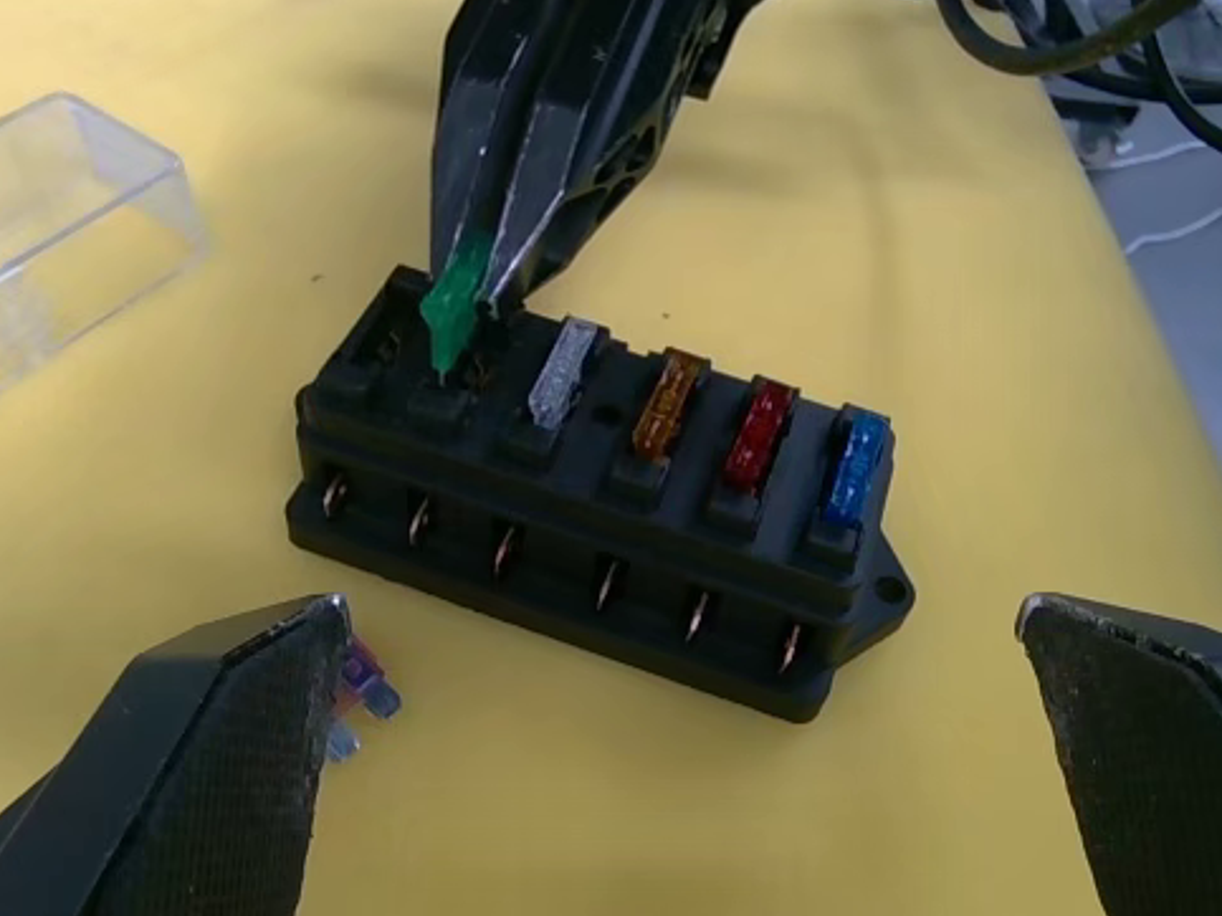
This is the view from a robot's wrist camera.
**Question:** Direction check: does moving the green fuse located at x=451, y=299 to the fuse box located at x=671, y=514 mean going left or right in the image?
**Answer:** right

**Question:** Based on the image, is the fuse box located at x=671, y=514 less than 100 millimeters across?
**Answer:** yes

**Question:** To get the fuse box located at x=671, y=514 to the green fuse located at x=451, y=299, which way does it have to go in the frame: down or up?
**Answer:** up

